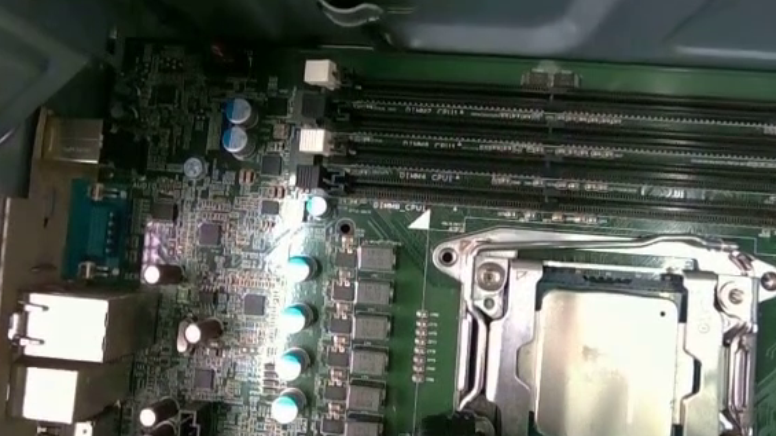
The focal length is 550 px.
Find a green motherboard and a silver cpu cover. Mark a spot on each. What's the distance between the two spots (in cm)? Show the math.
Green motherboard: pixel (231, 219), depth ≈ 17.2 cm
Silver cpu cover: pixel (618, 347), depth ≈ 15.3 cm
Offset across the image ≈ 12.0 cm
Depth offset = 17.2 - 15.3 = 1.9 cm
Total distance = sqrt(offset across the image^2 + depth offset^2) = sqrt(12.0^2 + 1.9^2) = 12.1 cm
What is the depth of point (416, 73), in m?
0.170
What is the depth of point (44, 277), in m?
0.154
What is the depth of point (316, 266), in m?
0.168
